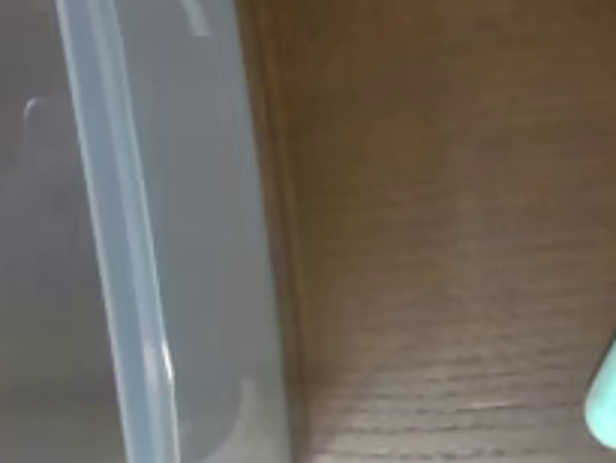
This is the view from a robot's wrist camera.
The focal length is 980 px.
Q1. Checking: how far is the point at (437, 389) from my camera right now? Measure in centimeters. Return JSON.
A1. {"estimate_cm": 26.0}

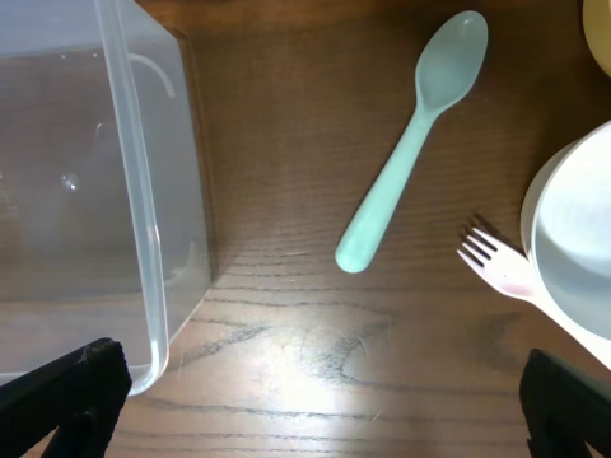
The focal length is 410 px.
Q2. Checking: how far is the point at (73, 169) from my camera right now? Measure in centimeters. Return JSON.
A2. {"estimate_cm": 26.8}

